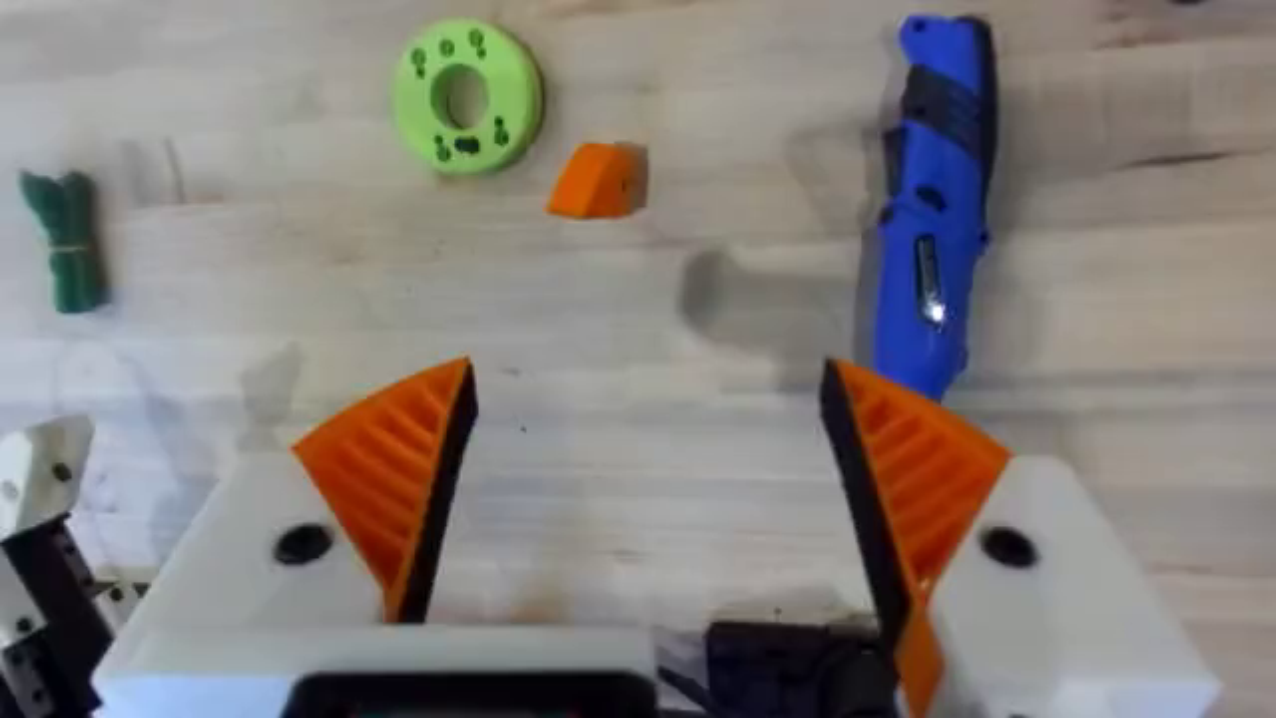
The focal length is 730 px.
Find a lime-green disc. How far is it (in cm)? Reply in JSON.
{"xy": [469, 98], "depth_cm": 44.2}
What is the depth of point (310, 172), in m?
0.47
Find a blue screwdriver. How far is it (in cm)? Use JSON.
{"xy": [934, 200], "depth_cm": 36.4}
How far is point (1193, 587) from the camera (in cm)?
41.2
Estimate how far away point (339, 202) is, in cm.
47.4
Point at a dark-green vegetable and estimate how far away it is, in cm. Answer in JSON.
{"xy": [64, 238], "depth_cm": 50.2}
